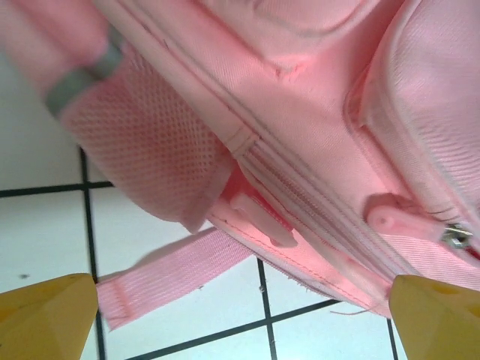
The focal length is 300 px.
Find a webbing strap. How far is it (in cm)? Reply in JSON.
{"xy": [173, 274], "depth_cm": 17.6}
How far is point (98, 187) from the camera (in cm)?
16.8
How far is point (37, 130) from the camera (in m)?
0.16
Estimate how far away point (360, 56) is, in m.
0.12
